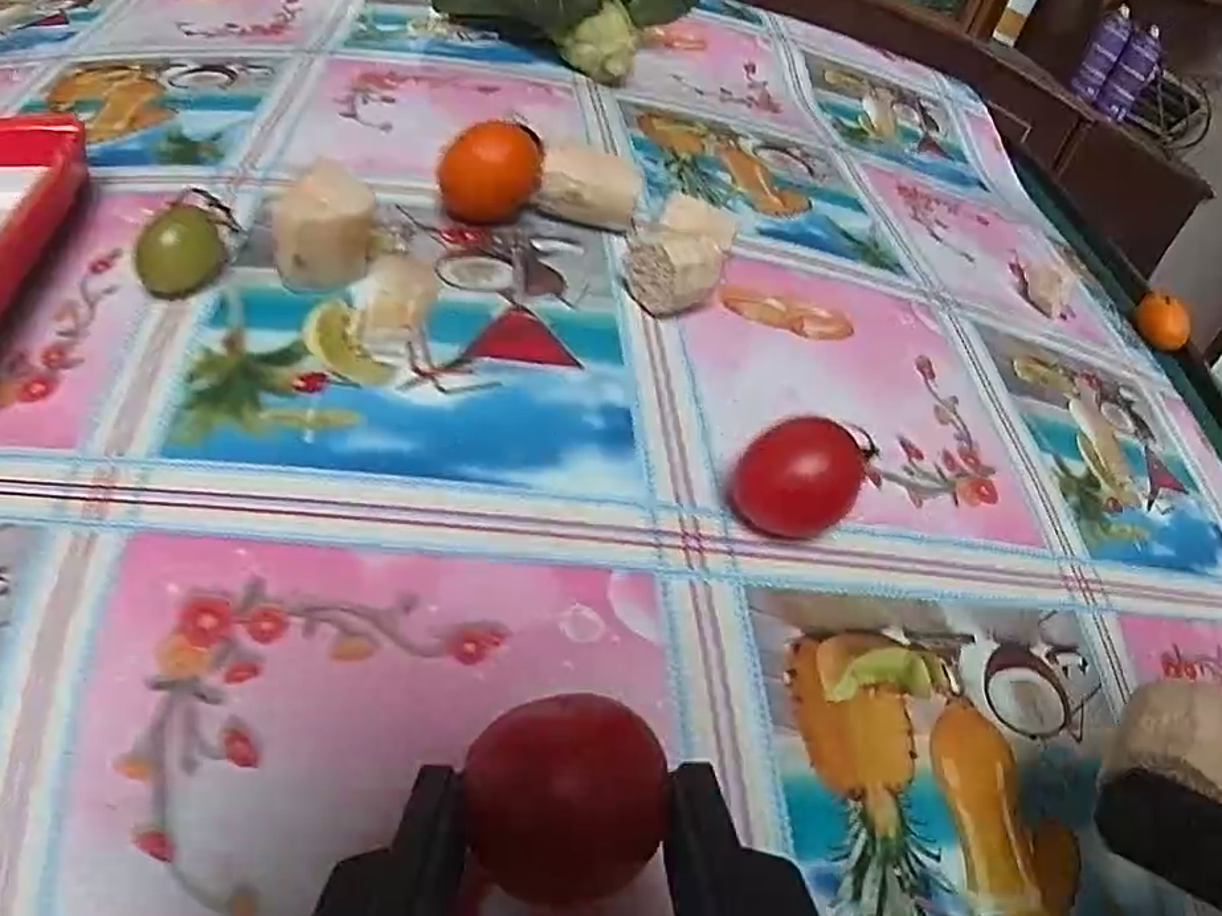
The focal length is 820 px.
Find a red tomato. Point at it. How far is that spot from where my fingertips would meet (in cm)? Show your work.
Where the fingertips would meet: pixel (559, 790), depth ≈ 13.1 cm
Red tomato: pixel (568, 775), depth ≈ 10.5 cm
Forward = object depth − fingertip depth = 10.5 − 13.1 = -2.6 cm
Right of the fingertips ≈ 0.1 cm
Down from the fingertips ≈ -0.9 cm
Distance = √(forward² + right² + down²) = √((-2.6)² + 0.1² + (-0.9)²) = 2.8 cm
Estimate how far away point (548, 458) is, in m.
0.201
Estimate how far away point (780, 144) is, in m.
0.371
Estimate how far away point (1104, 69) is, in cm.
97.5
